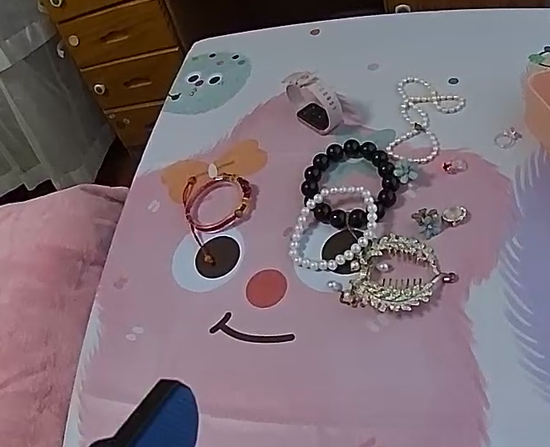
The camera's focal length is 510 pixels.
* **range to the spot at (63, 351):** 25.3 in
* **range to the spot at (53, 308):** 26.4 in
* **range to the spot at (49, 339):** 25.5 in
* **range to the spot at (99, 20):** 45.4 in
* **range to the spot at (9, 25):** 45.4 in
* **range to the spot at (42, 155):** 54.2 in
